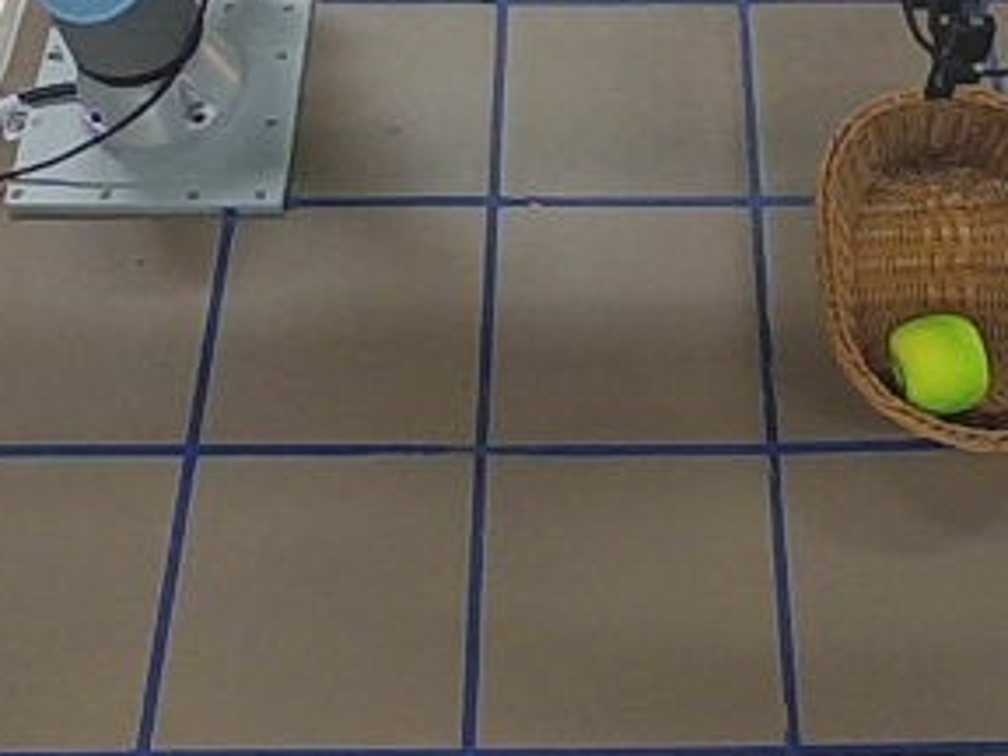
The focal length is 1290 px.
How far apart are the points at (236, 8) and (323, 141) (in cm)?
17.8
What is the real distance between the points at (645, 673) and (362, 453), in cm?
29.1
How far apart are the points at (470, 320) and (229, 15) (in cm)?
41.5
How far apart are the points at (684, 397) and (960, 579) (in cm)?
26.3
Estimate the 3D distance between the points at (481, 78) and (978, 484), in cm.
59.5
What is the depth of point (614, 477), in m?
1.05
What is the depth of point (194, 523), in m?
1.03
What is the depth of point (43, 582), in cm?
101.0
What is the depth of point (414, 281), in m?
1.15
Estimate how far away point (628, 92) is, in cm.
124.8
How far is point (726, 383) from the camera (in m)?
1.09
